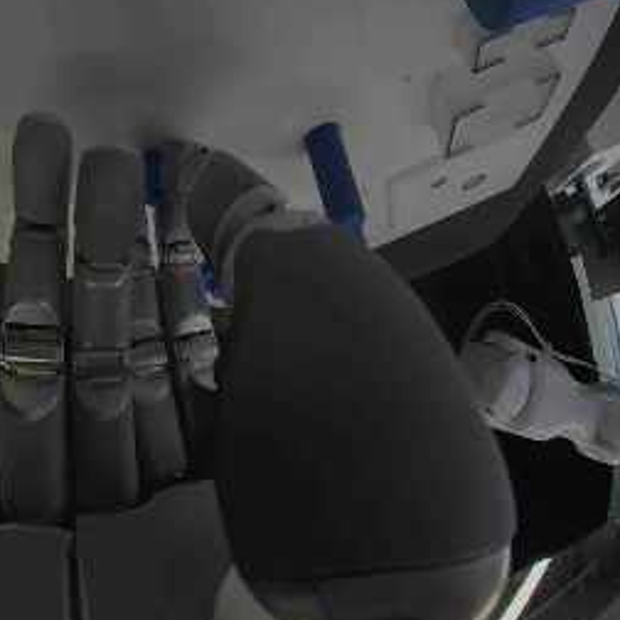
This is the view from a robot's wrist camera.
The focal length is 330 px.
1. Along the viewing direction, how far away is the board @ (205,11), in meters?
0.07 meters
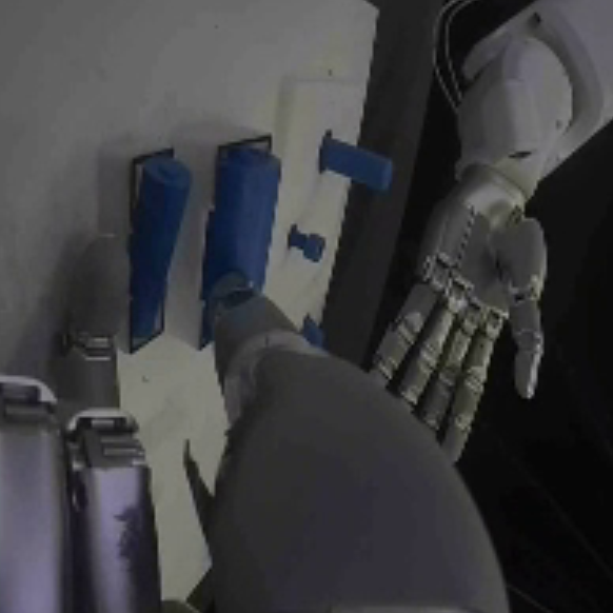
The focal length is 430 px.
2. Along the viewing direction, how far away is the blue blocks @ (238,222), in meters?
0.18 meters
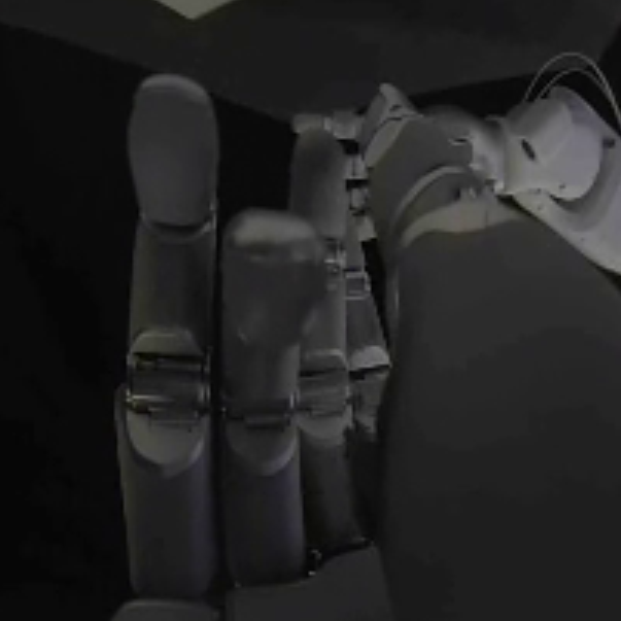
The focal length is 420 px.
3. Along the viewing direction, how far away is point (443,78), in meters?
0.62 meters
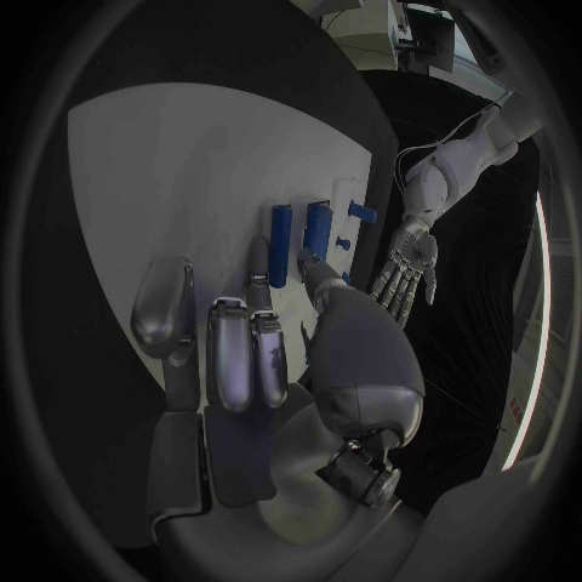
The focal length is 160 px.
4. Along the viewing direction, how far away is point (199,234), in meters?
0.10 meters
